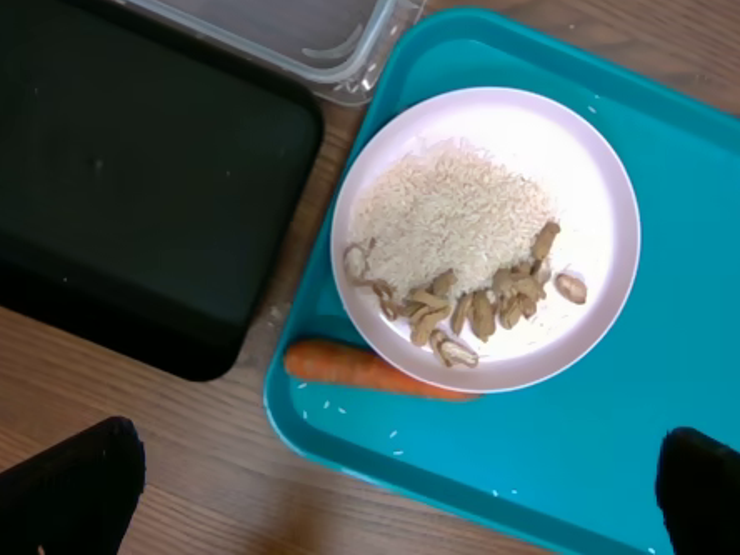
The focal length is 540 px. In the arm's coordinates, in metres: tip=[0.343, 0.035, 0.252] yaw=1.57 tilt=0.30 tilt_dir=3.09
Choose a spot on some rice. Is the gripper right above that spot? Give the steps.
Rice: pixel (454, 214)
Where the gripper would land: (394, 251)
Error right in the image ≈ 0.036 m
Error up in the image ≈ 0.023 m
Image right, in the arm's axes = (cos(yaw), sin(yaw)) = (cos(1.57), sin(1.57)) = (0.001, 1.000)
Image up, in the arm's axes = (-sin(yaw), cos(yaw)) = (-1.000, 0.001)
Move = error right · image right + error up · image up = 0.036 · (0.001, 1.000) + 0.023 · (-1.000, 0.001) = (-0.023, 0.036) m
Target = tip + move = (0.343, 0.035) + (-0.023, 0.036) = (0.320, 0.071) m
Distance to move = √((-0.023)² + 0.036²) = 0.043 m
Lined up (within 0.02 m)? 0.043 ≥ 0.02, so no
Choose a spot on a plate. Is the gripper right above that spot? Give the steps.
Plate: pixel (530, 135)
Where the gripper would land: (394, 251)
Error right in the image ≈ 0.082 m
Error up in the image ≈ 0.071 m
Image right, in the arm's axes = (cos(yaw), sin(yaw)) = (cos(1.57), sin(1.57)) = (0.001, 1.000)
Image up, in the arm's axes = (-sin(yaw), cos(yaw)) = (-1.000, 0.001)
Move = error right · image right + error up · image up = 0.082 · (0.001, 1.000) + 0.071 · (-1.000, 0.001) = (-0.071, 0.082) m
Target = tip + move = (0.343, 0.035) + (-0.071, 0.082) = (0.272, 0.117) m
Distance to move = √((-0.071)² + 0.082²) = 0.108 m
Lined up (within 0.02 m)? 0.108 ≥ 0.02, so no
